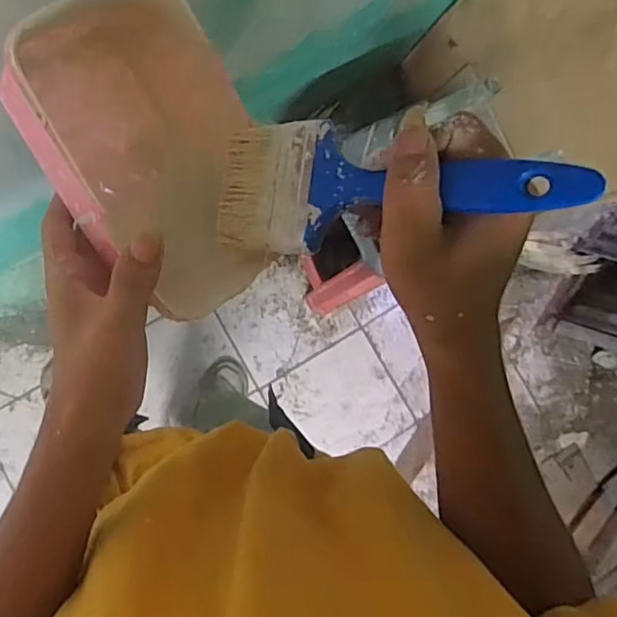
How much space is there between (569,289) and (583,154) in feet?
2.231

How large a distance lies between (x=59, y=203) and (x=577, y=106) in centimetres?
100.7

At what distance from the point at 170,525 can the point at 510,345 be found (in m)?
1.404

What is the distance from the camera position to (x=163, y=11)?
0.986 feet

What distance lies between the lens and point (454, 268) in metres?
0.284

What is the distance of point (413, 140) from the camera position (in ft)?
0.857

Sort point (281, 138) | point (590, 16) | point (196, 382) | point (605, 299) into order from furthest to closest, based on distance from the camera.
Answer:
point (605, 299) → point (196, 382) → point (590, 16) → point (281, 138)

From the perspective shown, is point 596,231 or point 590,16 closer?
point 590,16

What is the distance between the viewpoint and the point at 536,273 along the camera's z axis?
1641mm

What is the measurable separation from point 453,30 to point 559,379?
3.128ft

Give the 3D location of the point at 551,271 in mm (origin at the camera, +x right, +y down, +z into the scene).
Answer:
(665, -120, 1685)

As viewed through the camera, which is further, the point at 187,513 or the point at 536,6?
the point at 536,6

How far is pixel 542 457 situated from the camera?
5.422 ft

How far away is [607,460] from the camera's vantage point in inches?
65.75

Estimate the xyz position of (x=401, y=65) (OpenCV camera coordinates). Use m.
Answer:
(0.226, -0.622, 1.400)

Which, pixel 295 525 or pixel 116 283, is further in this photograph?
pixel 295 525

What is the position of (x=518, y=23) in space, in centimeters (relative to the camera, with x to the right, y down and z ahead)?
(38.9, -54.8, 107.4)

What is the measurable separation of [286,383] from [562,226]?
884 millimetres

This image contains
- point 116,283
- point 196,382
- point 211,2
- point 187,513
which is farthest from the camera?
point 196,382

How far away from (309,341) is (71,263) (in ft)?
3.788

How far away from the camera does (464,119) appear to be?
0.261 m

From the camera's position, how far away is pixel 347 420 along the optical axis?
4.872 ft

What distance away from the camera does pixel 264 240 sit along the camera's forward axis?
1.057ft
